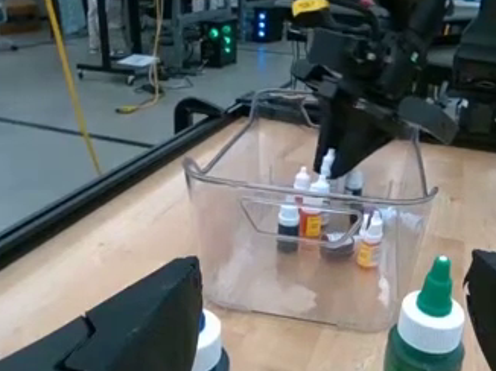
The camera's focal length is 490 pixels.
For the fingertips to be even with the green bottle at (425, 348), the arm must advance 7.6 centimetres.
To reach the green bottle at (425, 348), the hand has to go right.
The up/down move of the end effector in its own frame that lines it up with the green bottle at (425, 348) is 8.4 centimetres down.
